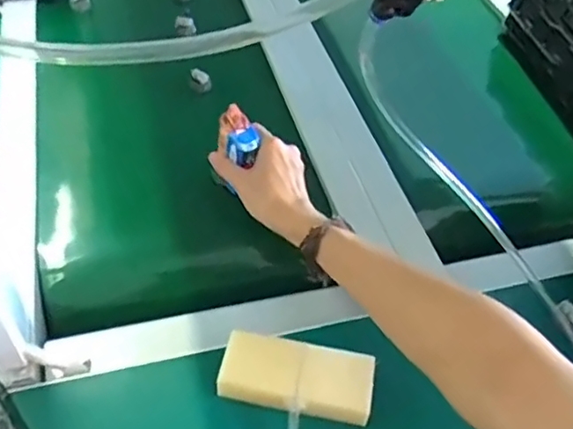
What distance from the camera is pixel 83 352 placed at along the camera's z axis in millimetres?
537

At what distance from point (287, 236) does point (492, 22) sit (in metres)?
0.57

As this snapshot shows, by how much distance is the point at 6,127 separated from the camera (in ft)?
2.21

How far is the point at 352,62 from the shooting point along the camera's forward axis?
3.591 feet

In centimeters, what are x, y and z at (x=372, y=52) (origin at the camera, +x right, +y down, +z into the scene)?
(15.0, -28.3, 105.3)

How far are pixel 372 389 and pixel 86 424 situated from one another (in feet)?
0.73

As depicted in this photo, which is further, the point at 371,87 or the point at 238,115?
the point at 371,87

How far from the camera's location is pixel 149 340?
54.6 centimetres

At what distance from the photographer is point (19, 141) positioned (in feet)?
2.20

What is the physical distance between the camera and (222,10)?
3.047 ft

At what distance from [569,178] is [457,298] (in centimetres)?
42.1

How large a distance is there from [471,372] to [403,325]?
2.60 inches

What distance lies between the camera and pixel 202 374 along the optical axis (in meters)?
0.50

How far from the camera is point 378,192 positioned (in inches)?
25.33

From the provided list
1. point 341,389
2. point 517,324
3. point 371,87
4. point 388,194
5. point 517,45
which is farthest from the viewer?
point 371,87

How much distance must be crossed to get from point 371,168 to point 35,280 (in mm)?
364

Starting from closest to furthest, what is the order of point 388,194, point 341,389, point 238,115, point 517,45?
point 341,389 → point 238,115 → point 388,194 → point 517,45

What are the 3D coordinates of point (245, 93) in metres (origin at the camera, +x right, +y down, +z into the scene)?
(-0.052, -0.152, 0.758)

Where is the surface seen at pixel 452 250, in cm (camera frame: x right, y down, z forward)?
(20.2, 4.4, 73.5)

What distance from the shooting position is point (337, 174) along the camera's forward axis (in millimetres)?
667

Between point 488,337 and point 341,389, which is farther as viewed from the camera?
point 341,389

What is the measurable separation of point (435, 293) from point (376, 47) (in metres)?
0.71

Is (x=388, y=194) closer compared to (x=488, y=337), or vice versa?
(x=488, y=337)
